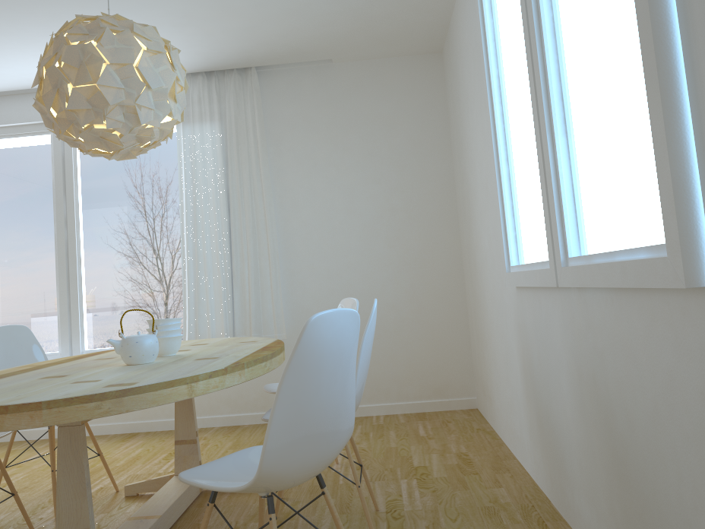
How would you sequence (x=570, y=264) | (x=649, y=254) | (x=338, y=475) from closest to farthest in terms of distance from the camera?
(x=649, y=254) < (x=570, y=264) < (x=338, y=475)

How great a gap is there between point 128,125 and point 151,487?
1.85 m

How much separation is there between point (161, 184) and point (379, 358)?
218 centimetres

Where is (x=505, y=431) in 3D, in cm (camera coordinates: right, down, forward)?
(86, 94, 387)

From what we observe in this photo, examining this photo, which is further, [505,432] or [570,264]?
[505,432]

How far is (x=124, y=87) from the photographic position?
2625 mm

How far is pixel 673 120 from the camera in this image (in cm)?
132

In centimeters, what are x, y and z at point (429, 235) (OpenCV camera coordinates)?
(58, -22, 509)

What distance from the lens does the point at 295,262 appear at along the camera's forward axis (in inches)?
202

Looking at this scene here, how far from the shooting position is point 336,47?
4823mm

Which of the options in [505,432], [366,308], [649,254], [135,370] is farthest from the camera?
[366,308]

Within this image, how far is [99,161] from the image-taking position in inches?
209

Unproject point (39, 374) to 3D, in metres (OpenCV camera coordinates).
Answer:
(-1.16, 0.41, 2.50)

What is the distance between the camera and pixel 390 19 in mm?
4388

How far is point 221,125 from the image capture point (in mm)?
5123

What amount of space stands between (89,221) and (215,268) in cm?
115

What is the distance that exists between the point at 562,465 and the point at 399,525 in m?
0.68

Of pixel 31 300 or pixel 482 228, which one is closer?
pixel 482 228

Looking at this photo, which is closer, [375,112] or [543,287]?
[543,287]

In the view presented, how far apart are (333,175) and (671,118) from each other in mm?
3907

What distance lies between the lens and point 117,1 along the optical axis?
3770mm

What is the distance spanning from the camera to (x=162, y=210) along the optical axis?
5274 mm

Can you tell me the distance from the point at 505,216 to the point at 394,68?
2436mm
